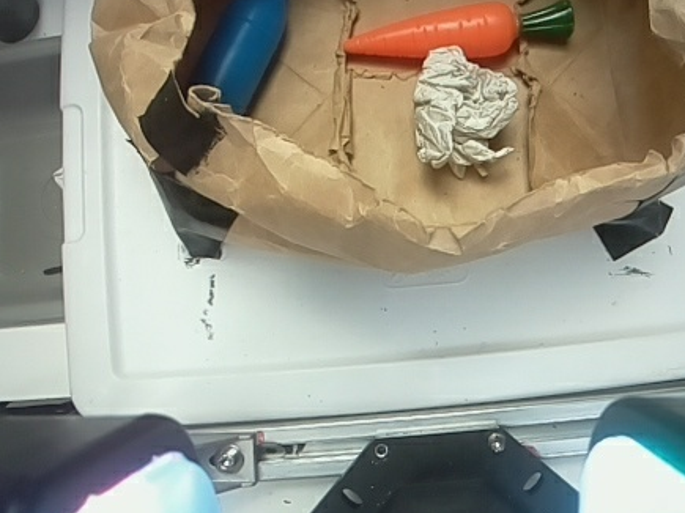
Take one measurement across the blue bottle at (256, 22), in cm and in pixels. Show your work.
Actual span ≈ 3.4 cm
Opposite edges: (227, 8), (284, 37)
Span in pixels = √((284 - 227)² + (37 - 8)²) = 64 px
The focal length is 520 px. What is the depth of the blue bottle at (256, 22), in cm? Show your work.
Depth = focal length · actual span / span in pixels = 520 · 3.4 / 64 = 27.6 cm
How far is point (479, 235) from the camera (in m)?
0.16
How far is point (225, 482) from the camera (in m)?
0.27
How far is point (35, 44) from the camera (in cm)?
32.1
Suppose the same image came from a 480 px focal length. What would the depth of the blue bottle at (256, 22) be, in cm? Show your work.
Depth = focal length · actual span / span in pixels = 480 · 3.4 / 64 = 25.5 cm
